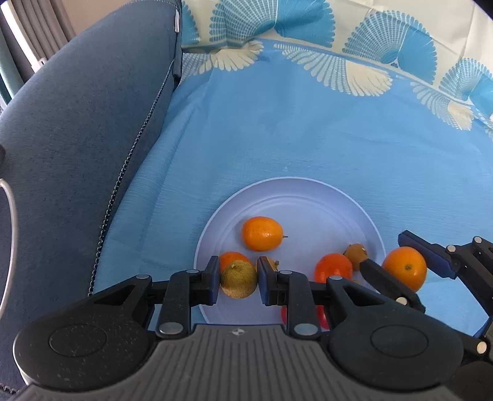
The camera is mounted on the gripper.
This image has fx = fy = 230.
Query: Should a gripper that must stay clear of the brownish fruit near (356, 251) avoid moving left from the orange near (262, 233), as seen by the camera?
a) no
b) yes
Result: a) no
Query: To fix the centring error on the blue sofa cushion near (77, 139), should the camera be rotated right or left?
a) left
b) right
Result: a) left
